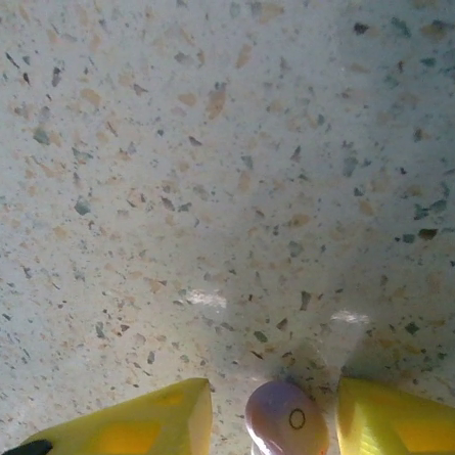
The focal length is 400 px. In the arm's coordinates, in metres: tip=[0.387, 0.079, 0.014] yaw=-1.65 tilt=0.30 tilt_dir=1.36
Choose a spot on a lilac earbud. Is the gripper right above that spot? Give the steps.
Lilac earbud: pixel (284, 421)
Going straight down, the gripper lands at: (273, 398)
Gap right in the picture: about 0.004 m
Gap up in the picture: about -0.001 m
Picture right, in the arm's axes = (cos(yaw), sin(yaw)) = (cos(-1.65), sin(-1.65)) = (-0.079, -0.997)
Picture up, in the arm's axes = (-sin(yaw), cos(yaw)) = (0.997, -0.079)
Move = gap right * picture right + gap up * picture up = 0.004 * (-0.079, -0.997) + (-0.001) * (0.997, -0.079) = (-0.001, -0.004) m
Target = tip + move = (0.387, 0.079) + (-0.001, -0.004) = (0.386, 0.075) m
Length of the move = sqrt((-0.001)^2 + (-0.004)^2) = 0.004 m
Lined up (within 0.02 m)? 0.004 < 0.02, so yes
